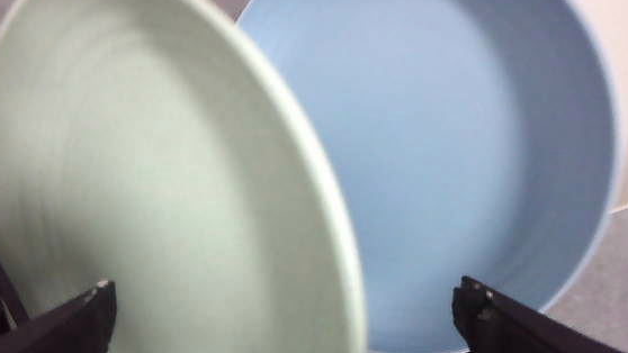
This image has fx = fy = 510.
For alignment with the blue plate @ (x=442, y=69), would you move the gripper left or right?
Right

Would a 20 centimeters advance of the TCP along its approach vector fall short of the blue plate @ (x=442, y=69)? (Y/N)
N

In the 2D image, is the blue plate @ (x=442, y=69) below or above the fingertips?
Above

